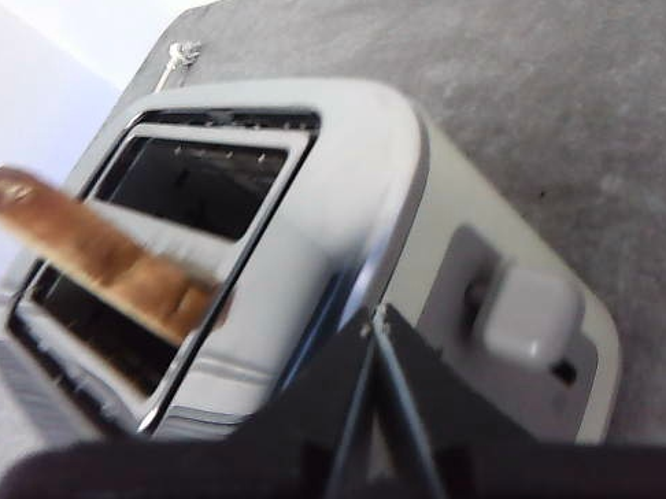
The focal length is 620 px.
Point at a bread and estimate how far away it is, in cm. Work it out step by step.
Location: (136, 280)
Endpoints: (72, 278), (108, 222)
Size in the image = √((108 - 72)² + (278 - 222)²) = 67 px
Physical size ≈ 2.1 cm
Distance from the camera = focal length × physical size / size in the image = 620 × 2.1 / 67 = 19.4 cm
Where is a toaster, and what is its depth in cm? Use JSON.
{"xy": [313, 196], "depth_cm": 18.5}
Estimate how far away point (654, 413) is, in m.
0.265
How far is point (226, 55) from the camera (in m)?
0.780
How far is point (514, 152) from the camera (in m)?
0.391
